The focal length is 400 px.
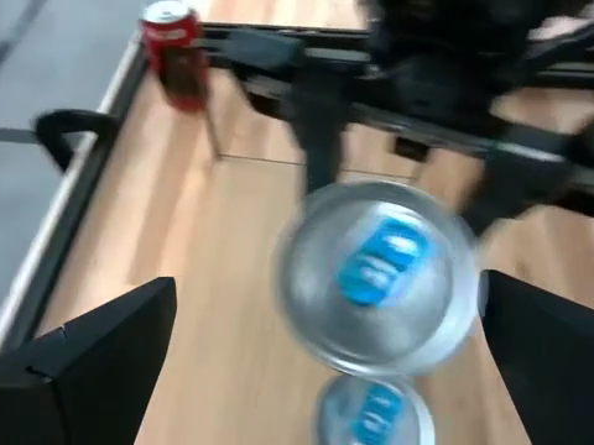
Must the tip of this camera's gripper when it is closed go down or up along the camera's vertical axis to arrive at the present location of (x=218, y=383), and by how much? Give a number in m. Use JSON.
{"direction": "down", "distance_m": 0.104}

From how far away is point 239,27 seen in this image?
0.582 metres

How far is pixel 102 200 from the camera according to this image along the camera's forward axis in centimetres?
44.0

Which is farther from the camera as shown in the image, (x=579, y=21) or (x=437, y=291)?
(x=579, y=21)

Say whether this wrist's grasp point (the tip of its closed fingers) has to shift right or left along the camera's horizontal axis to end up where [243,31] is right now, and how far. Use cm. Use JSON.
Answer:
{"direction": "left", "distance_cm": 2.9}

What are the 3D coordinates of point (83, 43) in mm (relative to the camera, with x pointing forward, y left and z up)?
(1947, 1067, 893)

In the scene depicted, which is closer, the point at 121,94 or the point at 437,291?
the point at 437,291

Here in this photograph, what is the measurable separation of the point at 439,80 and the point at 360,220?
0.083m

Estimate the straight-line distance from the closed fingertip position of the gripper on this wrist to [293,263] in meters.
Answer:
0.011

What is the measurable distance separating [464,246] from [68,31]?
246.2 centimetres

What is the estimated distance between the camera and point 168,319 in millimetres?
99

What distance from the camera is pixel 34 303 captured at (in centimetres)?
36.7

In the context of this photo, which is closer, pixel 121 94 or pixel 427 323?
pixel 427 323

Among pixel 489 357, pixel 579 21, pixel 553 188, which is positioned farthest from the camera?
pixel 579 21

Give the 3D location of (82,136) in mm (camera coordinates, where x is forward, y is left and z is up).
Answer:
(474, 261, 105)

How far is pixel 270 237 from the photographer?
36.9cm

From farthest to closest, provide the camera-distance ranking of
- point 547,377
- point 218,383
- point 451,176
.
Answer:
point 451,176 > point 218,383 > point 547,377

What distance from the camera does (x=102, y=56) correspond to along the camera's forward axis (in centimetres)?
189.6

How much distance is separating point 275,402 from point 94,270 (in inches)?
9.09

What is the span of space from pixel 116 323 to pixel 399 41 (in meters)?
0.147

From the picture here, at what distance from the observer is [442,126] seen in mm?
175

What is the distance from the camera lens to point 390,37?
162mm

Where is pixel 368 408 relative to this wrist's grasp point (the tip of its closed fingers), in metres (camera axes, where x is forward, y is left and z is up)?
(0.066, -0.026, -0.062)

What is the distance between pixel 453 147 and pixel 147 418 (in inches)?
10.90

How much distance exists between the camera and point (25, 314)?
36.1cm

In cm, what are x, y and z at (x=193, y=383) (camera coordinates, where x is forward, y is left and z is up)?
(30.3, 8.0, -12.4)
